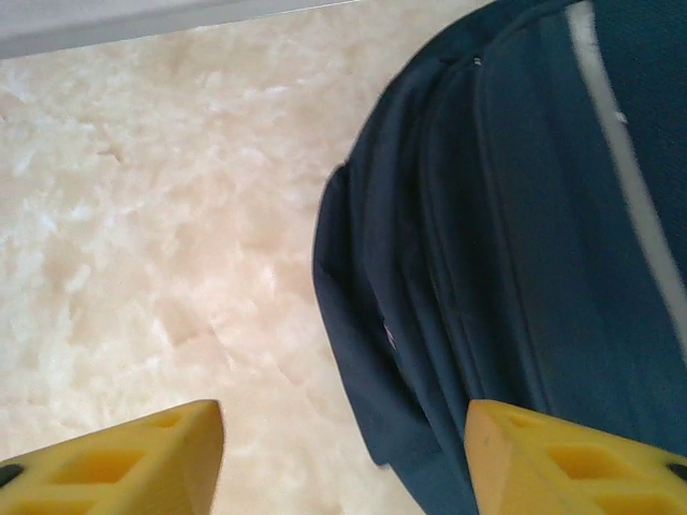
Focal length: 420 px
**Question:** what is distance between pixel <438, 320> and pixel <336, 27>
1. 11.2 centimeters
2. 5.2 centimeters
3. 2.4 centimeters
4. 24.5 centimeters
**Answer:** 4.

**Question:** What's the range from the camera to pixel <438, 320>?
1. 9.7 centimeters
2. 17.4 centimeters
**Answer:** 2.

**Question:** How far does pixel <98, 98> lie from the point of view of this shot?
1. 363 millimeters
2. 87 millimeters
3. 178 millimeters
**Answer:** 1.

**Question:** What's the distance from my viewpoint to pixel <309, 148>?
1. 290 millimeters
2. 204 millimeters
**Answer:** 1.

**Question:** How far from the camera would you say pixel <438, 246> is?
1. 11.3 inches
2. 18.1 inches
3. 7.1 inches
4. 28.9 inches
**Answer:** 3.

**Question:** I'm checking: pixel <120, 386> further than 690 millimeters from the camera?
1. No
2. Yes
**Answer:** 1.

